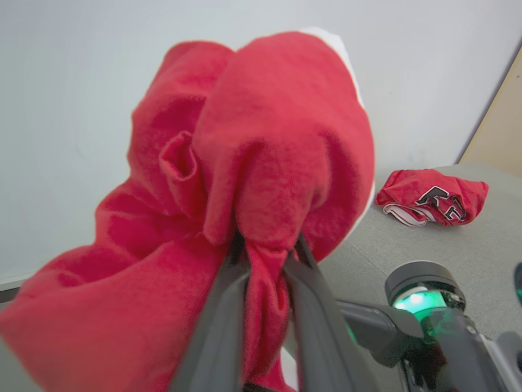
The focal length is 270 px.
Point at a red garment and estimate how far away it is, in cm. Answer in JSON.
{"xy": [422, 195], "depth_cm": 51.4}
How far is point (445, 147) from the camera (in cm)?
137.4
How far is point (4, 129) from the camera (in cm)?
47.3
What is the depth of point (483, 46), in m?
1.072
